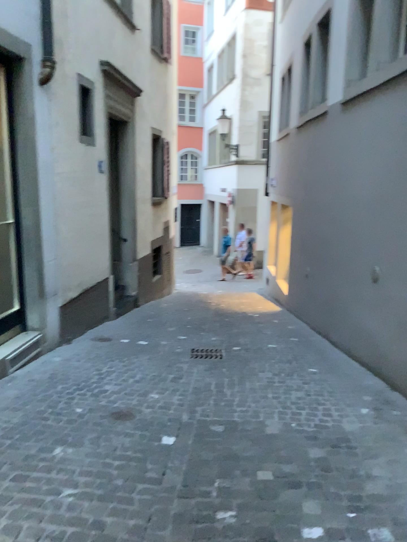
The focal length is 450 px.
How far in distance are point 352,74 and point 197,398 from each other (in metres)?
3.66

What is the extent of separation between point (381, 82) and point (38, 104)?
10.8 feet

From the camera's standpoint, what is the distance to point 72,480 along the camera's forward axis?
2.37 metres

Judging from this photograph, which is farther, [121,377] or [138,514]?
[121,377]

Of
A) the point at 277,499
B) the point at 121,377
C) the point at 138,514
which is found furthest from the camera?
the point at 121,377

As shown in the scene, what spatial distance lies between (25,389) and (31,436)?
88cm

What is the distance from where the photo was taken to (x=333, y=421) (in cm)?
326

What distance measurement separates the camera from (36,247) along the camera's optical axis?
4.54 m

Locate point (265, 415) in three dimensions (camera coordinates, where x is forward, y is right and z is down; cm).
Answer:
(337, 47, 113)

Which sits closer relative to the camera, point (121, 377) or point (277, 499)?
point (277, 499)

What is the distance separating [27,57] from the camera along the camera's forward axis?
13.8ft

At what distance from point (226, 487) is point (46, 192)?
3378 mm

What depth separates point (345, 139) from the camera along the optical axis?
4980 mm

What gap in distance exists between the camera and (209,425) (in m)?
3.16

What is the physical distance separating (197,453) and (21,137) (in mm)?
3282

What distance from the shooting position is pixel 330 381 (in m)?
4.16

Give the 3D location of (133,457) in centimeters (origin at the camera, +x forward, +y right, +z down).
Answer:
(266, -41, 114)

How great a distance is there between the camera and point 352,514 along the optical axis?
2.14 metres

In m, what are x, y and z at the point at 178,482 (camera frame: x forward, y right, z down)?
(2.42, -0.13, 1.18)

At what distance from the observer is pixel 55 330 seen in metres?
4.83

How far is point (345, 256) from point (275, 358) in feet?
4.50

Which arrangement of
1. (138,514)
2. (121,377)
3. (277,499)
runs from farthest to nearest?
1. (121,377)
2. (277,499)
3. (138,514)
